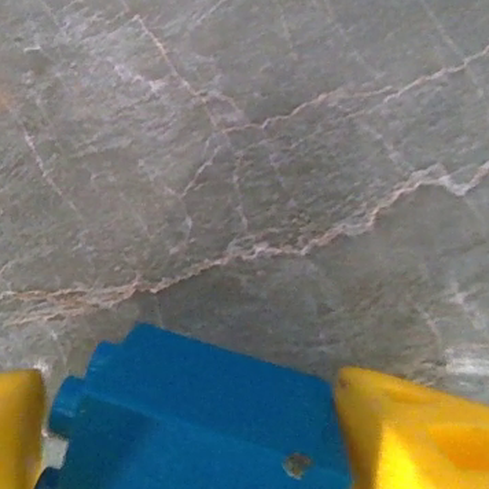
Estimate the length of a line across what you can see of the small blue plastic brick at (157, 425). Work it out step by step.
True size ~ 4.4 cm
Edge pixels: (50, 425), (338, 425)
Size in pixels = 338 - 50 = 288 px
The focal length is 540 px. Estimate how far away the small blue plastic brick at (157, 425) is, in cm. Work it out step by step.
Depth = focal length * true size / size in pixels = 540 * 4.4 / 288 = 8.2 cm
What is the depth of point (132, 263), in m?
0.103
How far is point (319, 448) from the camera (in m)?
0.077
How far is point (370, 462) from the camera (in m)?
0.080
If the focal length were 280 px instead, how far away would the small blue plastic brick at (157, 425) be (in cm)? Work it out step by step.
Depth = focal length * true size / size in pixels = 280 * 4.4 / 288 = 4.3 cm
